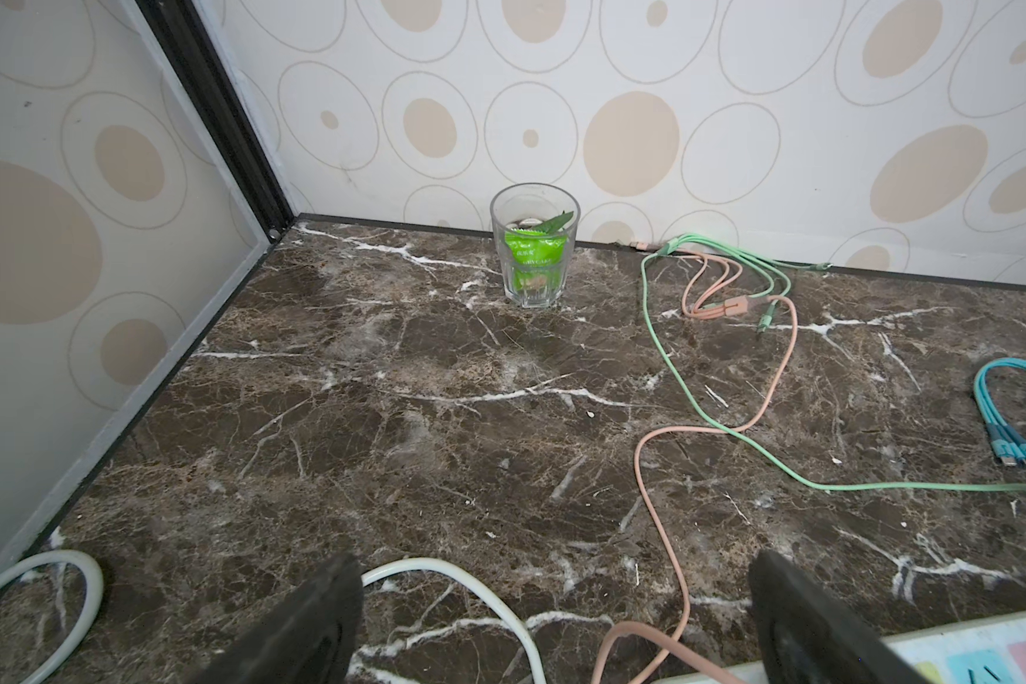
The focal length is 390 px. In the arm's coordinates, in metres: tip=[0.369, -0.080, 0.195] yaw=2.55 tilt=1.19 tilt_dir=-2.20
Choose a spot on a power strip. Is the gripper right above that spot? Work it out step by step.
Power strip: at (964, 653)
Where the gripper would land: (529, 660)
Offset right in the picture ≈ 0.250 m
Offset up in the picture ≈ 0.001 m
Picture right, in the arm's axes = (cos(yaw), sin(yaw)) = (cos(2.55), sin(2.55)) = (-0.830, 0.558)
Picture up, in the arm's axes = (-sin(yaw), cos(yaw)) = (-0.558, -0.830)
Move = offset right × picture right + offset up × picture up = 0.250 × (-0.830, 0.558) + 0.001 × (-0.558, -0.830) = (-0.208, 0.139) m
New position = tip + move = (0.369, -0.080) + (-0.208, 0.139) = (0.161, 0.059) m
Length of the move = √((-0.208)² + 0.139²) = 0.250 m
Lined up (within 0.02 m)? 0.250 ≥ 0.02, so no
